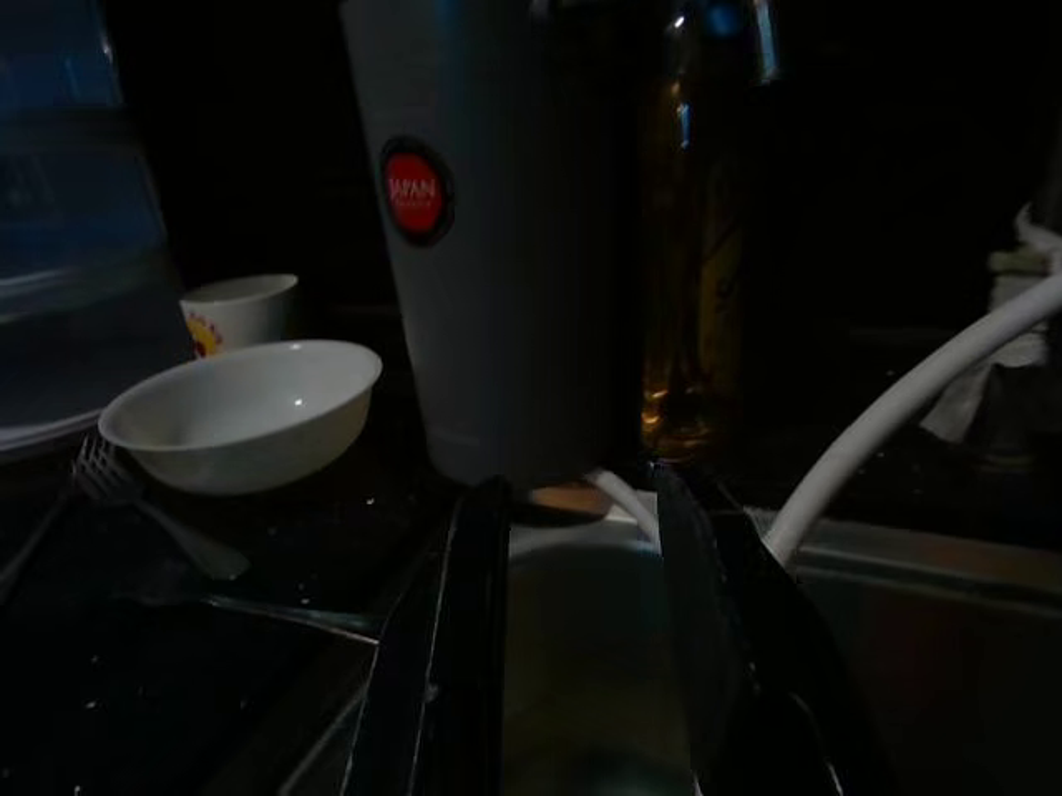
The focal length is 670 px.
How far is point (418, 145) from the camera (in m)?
0.295
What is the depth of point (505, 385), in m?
0.335
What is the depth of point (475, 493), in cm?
9.6
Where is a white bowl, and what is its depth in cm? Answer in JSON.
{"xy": [244, 422], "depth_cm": 43.5}
